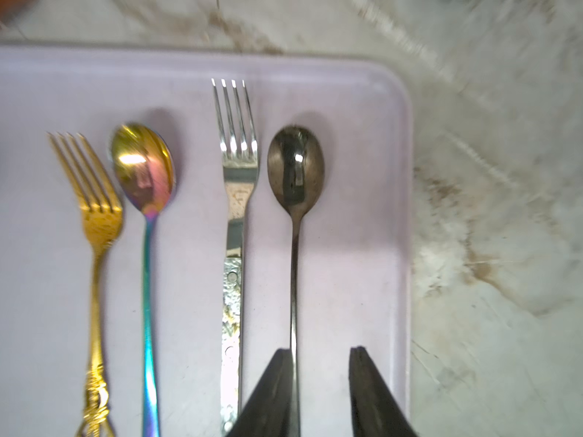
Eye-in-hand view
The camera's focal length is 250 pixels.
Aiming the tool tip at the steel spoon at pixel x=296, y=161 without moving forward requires 1.8 centimeters to the left and 4.8 centimeters up.
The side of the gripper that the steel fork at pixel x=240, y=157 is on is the left.
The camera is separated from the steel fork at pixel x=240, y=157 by 17.4 centimeters.
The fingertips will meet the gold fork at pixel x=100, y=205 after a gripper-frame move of 15.1 centimeters to the left, 2.2 centimeters up and 9.0 centimeters forward.
